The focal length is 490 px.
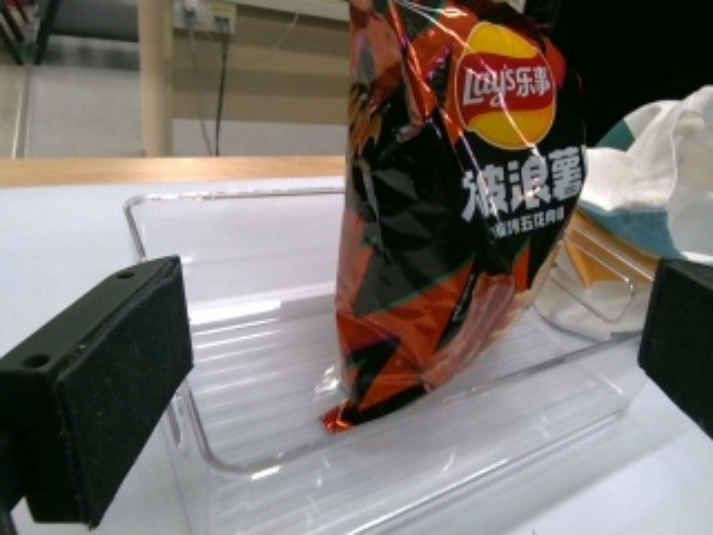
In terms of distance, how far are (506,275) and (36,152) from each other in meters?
2.139

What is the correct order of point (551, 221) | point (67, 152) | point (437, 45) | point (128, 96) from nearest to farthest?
point (437, 45) < point (551, 221) < point (67, 152) < point (128, 96)

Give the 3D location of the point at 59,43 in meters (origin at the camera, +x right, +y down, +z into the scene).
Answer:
(-1.862, -1.402, 3.037)

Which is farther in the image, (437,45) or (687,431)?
(687,431)

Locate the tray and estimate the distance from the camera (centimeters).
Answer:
[230, 335], 28.4 centimeters

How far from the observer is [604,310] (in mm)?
332

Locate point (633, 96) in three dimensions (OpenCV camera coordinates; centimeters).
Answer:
(79.9, -49.1, 136.9)

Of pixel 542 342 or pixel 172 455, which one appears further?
pixel 542 342

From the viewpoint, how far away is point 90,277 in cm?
30.2

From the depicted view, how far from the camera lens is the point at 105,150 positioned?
6.478ft

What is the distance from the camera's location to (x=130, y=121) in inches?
88.52

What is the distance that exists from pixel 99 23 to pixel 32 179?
2.939m

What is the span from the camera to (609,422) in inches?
11.09

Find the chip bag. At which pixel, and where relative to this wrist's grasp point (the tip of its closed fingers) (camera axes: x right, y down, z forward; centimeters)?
(455,201), offset (2.6, -2.7, 7.4)

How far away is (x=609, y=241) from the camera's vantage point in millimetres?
315

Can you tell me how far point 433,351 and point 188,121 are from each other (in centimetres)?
151.1

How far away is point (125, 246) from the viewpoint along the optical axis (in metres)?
0.335

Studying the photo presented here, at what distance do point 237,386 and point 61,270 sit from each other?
143 millimetres

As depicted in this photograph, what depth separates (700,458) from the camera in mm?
272
